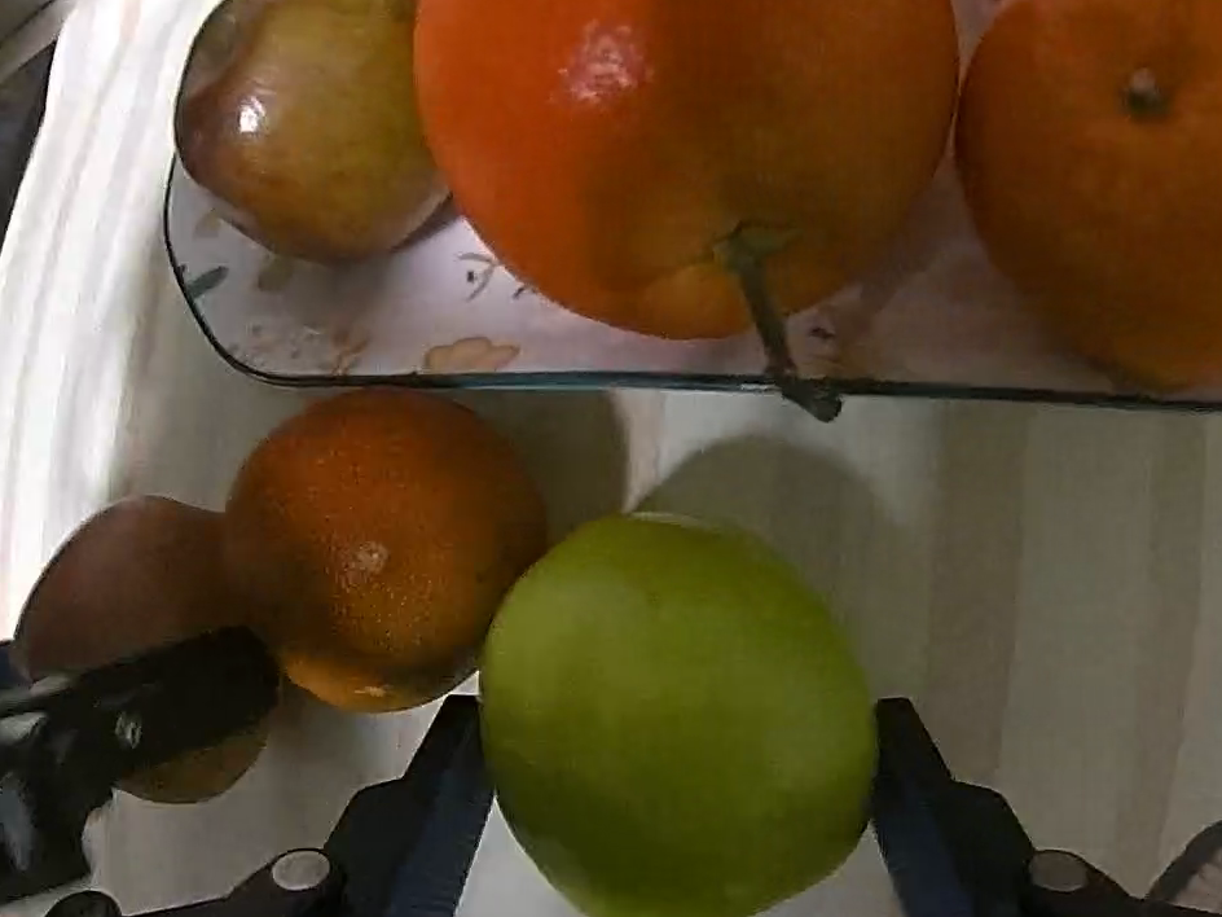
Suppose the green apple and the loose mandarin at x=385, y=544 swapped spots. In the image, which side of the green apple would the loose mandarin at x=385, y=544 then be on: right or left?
Right.
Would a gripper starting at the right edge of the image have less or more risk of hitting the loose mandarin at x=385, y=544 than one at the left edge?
Less.
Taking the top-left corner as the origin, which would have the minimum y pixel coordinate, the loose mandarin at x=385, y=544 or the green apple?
The loose mandarin.
